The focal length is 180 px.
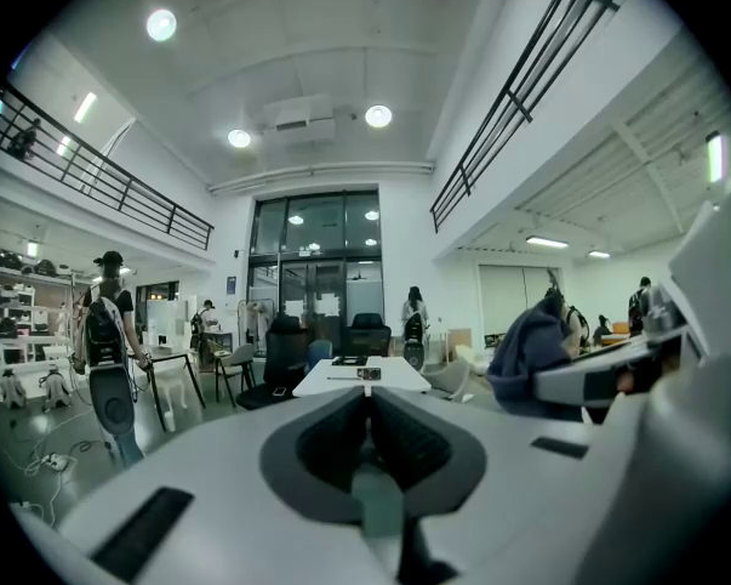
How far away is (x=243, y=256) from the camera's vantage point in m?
4.09

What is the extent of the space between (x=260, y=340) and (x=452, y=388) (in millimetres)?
4207

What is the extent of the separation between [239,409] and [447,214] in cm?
475.8

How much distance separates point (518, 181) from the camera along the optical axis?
1.50 meters

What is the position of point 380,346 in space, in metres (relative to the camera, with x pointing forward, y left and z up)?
(1.970, -0.160, -0.600)

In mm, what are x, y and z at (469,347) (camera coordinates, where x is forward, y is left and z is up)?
(3846, -2455, -1294)

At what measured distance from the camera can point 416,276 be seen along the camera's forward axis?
413.8 centimetres

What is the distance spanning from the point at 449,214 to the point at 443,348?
9.460ft

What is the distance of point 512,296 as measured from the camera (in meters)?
4.11

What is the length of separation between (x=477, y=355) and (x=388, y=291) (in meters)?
2.52

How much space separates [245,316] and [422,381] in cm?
423.7

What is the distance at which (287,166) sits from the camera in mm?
3984

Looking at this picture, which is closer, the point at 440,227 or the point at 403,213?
the point at 440,227

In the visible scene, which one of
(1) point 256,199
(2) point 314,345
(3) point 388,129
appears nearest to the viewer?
(2) point 314,345

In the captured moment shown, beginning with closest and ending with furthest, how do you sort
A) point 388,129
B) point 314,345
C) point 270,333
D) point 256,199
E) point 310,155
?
point 270,333 → point 314,345 → point 388,129 → point 310,155 → point 256,199

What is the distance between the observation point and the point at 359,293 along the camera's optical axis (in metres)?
4.38

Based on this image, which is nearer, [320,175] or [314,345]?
[314,345]

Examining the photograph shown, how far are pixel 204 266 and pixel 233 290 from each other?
3.500ft

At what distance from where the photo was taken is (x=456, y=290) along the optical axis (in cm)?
408.9

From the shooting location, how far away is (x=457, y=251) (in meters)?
4.20

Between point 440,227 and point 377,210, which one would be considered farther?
point 377,210

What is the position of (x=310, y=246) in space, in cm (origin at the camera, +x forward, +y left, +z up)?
(450.5, 139.0, 116.5)

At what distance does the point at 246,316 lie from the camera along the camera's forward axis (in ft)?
12.42
